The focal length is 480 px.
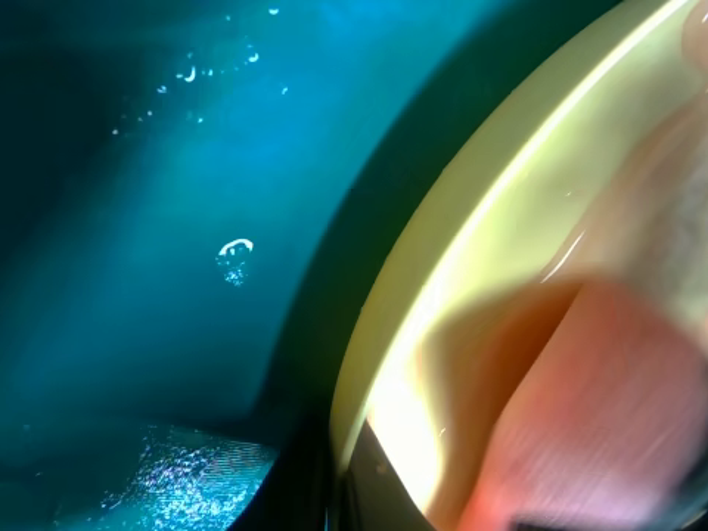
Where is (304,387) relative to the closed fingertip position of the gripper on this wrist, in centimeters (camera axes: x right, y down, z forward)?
(-0.4, -1.1, -0.5)

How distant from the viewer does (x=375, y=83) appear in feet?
0.228

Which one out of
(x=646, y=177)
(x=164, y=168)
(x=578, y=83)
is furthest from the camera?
(x=646, y=177)

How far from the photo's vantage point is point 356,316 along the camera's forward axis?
9.0 centimetres

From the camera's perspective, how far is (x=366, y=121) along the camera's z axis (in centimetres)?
7.2

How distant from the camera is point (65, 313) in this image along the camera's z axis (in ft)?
0.193

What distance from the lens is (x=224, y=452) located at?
0.284ft

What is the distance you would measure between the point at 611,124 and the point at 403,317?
5.9 cm

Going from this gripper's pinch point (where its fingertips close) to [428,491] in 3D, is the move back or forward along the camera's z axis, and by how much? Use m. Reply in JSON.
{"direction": "forward", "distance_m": 0.023}

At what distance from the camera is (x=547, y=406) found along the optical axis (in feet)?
0.366

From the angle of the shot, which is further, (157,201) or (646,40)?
(646,40)

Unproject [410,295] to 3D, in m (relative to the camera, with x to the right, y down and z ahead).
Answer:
(0.010, 0.005, 0.086)

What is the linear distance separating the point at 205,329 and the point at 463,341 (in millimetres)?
58

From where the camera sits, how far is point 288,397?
0.291ft

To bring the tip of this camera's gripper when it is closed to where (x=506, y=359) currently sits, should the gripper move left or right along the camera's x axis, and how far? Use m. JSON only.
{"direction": "right", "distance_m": 0.041}

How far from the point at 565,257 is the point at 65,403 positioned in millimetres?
101

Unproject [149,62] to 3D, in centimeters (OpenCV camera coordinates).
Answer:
(-2.3, -2.3, 5.3)

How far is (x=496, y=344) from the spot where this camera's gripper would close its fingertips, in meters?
0.044

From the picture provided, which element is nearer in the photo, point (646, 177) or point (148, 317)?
point (148, 317)

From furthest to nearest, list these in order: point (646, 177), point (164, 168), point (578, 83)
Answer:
point (646, 177) → point (578, 83) → point (164, 168)

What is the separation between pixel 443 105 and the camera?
0.079m

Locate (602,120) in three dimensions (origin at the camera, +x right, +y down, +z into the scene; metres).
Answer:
(0.050, -0.029, 0.098)

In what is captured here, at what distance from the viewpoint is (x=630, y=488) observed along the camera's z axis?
0.104 m

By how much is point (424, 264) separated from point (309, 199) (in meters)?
0.025

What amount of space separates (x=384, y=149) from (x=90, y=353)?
5.2 cm

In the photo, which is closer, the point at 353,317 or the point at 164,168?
the point at 164,168

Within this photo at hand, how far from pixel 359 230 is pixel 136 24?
44mm
